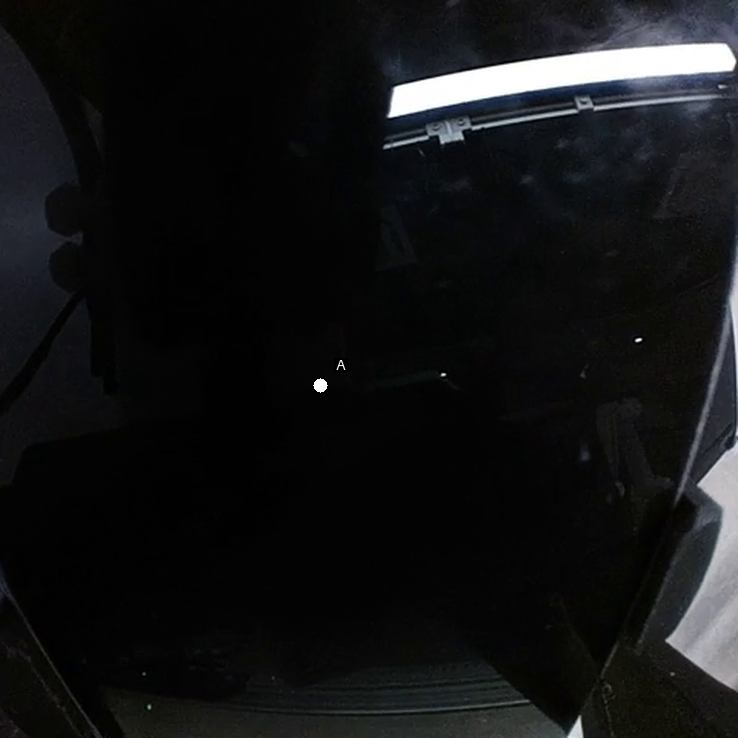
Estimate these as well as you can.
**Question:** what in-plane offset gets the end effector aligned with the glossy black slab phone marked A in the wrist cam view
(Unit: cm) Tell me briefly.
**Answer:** Just 0.4 cm to the left and 6.5 cm up.

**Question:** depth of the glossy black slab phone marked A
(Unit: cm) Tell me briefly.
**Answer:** Roughly 4.6 cm from the viewpoint.

